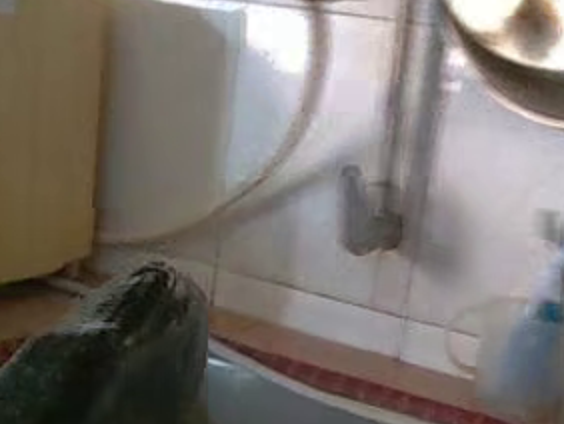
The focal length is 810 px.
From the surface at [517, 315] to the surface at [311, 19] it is 296 millimetres.
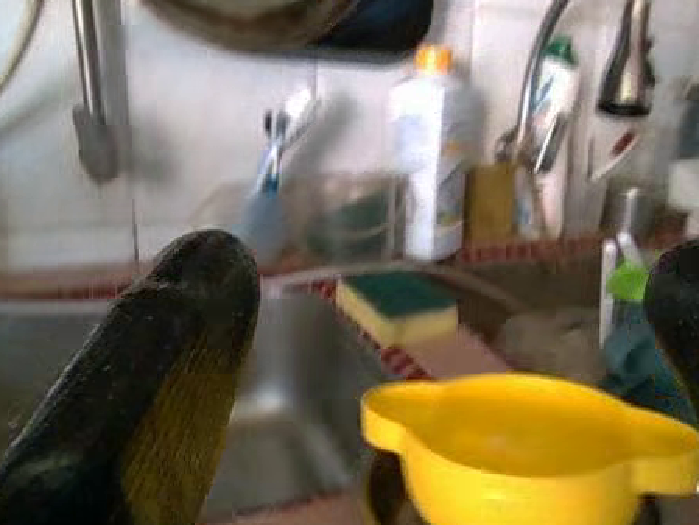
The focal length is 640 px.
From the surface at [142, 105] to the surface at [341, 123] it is 203 millimetres.
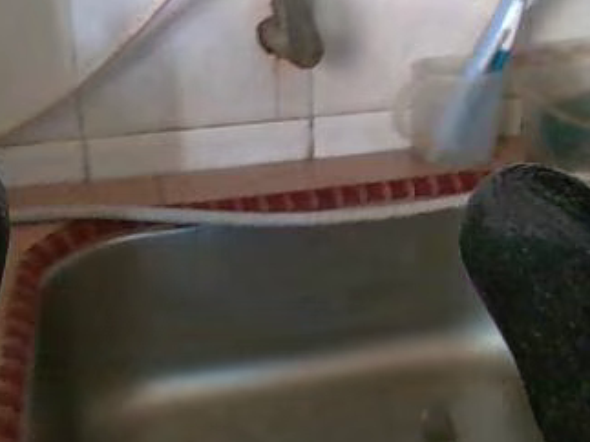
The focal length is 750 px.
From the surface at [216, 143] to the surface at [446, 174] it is 183 millimetres.
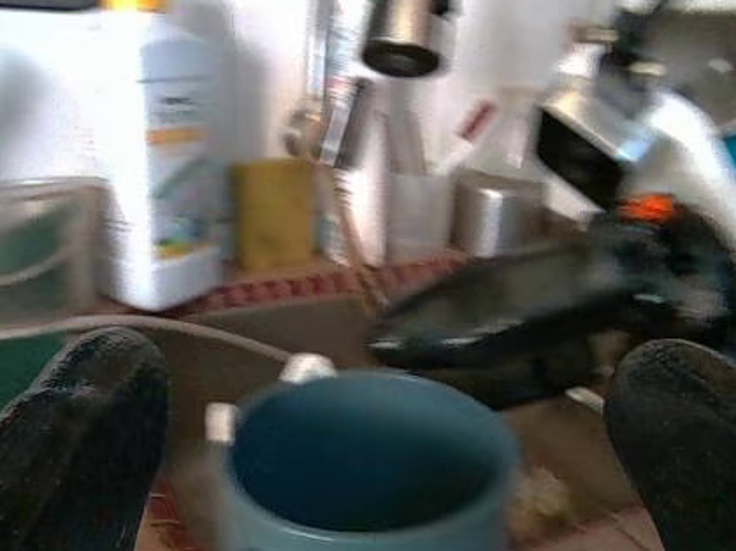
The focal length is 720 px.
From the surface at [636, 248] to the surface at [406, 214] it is 429 millimetres.
